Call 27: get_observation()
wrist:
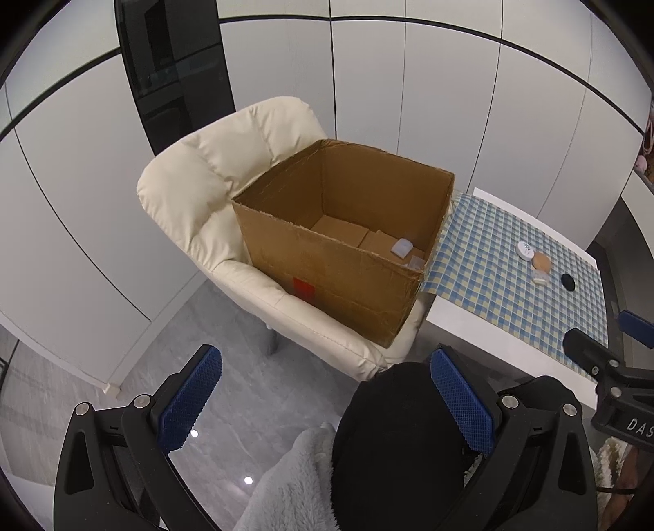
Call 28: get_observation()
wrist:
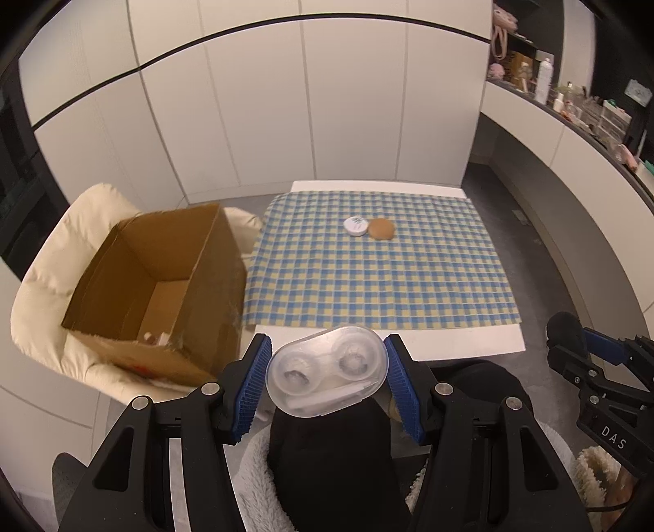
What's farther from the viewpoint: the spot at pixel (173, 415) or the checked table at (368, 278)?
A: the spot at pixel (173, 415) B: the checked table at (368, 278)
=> B: the checked table at (368, 278)
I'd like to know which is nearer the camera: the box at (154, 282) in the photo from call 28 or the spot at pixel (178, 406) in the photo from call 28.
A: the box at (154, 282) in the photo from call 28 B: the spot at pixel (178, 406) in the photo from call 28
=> B: the spot at pixel (178, 406) in the photo from call 28
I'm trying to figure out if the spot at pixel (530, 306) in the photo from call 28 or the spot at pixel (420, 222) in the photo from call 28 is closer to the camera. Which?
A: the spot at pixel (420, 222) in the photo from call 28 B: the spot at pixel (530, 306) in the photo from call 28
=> A: the spot at pixel (420, 222) in the photo from call 28
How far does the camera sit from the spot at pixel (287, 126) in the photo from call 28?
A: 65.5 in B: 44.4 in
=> B: 44.4 in
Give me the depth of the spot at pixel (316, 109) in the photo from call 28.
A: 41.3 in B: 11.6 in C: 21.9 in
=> A: 41.3 in
